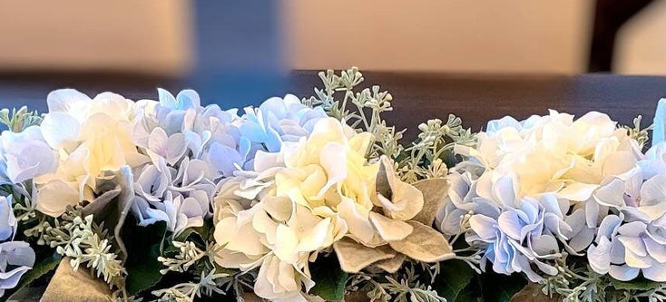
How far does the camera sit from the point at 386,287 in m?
0.61

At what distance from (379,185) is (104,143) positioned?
0.17m

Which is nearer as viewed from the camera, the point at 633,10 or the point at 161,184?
the point at 161,184

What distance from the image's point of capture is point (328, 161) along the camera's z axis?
1.96ft

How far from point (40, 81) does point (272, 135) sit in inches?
25.2

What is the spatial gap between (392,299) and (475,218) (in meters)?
0.08

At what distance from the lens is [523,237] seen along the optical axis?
0.58m

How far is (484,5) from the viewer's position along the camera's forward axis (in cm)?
152

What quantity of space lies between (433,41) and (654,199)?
1001mm

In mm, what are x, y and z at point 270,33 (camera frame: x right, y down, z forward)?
(-185, -356, 3073)

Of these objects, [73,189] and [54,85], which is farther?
[54,85]

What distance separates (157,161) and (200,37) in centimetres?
246

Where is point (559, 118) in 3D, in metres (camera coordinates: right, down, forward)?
(0.15, -0.02, 0.64)

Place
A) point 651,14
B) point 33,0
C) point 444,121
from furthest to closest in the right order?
point 651,14 → point 33,0 → point 444,121

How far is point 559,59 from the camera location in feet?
5.02

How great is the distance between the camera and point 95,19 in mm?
1510

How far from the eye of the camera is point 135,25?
1.51 m

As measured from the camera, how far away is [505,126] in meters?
0.66

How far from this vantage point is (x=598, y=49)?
7.98 feet

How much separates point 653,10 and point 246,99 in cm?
159

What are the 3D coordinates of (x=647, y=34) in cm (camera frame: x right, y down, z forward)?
(79, -29, 245)

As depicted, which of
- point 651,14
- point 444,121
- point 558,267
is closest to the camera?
point 558,267

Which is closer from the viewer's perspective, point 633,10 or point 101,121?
point 101,121
